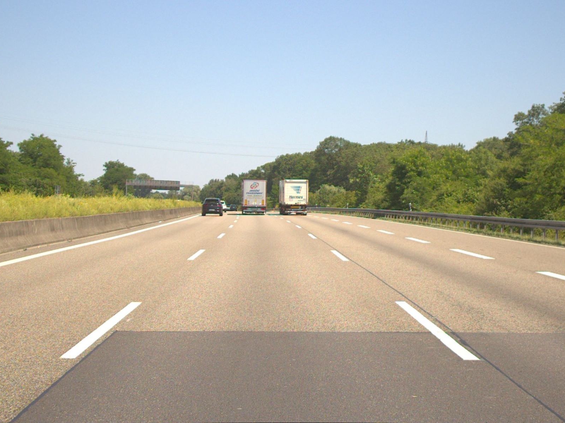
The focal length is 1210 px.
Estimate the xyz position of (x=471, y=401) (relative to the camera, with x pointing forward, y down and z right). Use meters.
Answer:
(9.05, 1.42, 1.41)

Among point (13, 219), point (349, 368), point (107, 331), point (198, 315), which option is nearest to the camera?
point (349, 368)

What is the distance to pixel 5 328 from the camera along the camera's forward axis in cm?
1373

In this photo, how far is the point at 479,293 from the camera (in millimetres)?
19419

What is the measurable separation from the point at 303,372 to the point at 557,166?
46044mm

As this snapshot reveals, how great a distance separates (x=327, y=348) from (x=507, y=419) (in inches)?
159

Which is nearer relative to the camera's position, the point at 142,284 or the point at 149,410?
the point at 149,410

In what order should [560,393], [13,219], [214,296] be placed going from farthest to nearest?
[13,219]
[214,296]
[560,393]

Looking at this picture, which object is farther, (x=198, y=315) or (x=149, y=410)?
(x=198, y=315)

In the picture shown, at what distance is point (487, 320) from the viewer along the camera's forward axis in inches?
597

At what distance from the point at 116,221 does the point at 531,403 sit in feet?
153

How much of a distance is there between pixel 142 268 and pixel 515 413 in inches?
677

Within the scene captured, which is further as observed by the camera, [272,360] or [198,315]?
[198,315]

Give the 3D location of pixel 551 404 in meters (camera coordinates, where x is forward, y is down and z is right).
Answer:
(8.87, 1.41, 1.97)

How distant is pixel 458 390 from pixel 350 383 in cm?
92

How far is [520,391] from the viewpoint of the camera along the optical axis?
9.62 meters

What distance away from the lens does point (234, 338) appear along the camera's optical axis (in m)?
12.9

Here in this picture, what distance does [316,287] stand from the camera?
65.9 ft

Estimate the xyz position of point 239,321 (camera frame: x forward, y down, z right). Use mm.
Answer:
(14762, 1334, -519)

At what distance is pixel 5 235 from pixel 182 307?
54.6ft

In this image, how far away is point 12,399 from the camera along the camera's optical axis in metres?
8.99

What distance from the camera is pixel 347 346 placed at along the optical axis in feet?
40.5

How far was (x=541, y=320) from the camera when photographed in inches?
597
